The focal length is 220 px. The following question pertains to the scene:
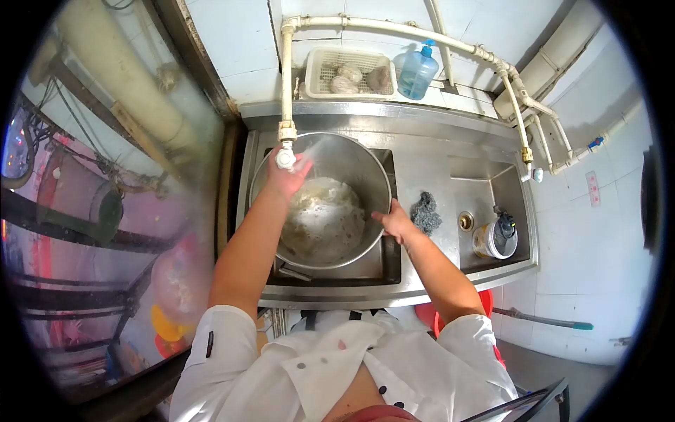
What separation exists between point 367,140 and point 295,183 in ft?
1.457

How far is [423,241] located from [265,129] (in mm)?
703

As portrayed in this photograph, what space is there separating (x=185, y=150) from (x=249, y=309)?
53.0 cm

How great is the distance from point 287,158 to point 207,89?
0.425 m

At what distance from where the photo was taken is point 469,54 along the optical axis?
61.2cm

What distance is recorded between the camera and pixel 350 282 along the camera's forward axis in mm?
778

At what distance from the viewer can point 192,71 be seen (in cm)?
44.7

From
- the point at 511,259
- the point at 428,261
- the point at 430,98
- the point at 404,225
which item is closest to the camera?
the point at 428,261

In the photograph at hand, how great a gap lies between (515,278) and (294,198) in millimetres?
1150

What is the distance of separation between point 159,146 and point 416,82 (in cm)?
91.2

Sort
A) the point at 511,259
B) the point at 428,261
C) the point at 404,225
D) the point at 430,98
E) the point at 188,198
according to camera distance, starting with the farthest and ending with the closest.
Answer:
the point at 511,259 → the point at 430,98 → the point at 188,198 → the point at 404,225 → the point at 428,261

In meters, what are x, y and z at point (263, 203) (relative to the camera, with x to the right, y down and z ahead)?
(-0.136, 0.004, 0.423)

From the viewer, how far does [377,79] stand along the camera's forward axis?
70.5 centimetres

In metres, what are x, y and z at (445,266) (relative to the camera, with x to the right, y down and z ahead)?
(0.241, 0.136, 0.389)

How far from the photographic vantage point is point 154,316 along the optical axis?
93.3 cm

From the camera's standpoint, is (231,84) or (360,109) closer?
(231,84)

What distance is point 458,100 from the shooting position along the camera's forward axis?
766mm

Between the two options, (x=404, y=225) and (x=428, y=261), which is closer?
(x=428, y=261)

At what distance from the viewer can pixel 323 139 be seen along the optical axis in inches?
26.00

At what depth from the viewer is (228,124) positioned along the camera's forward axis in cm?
74.3

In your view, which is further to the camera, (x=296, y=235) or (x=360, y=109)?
(x=296, y=235)

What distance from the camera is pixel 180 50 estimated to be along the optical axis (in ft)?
1.171

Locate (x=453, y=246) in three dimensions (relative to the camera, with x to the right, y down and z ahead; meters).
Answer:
(0.474, 0.174, 0.721)
